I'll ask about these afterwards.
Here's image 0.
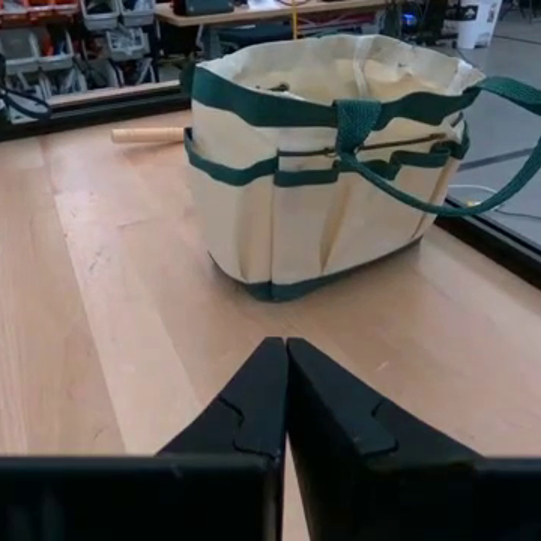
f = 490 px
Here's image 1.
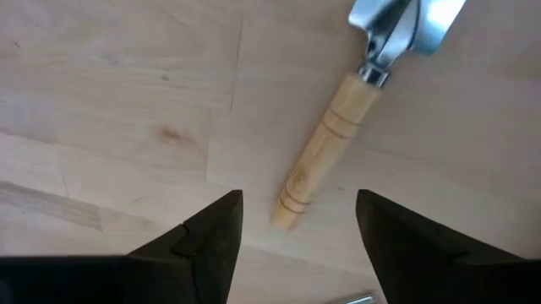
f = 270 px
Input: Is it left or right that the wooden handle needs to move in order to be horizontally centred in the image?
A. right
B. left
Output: B
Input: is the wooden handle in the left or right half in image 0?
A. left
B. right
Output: A
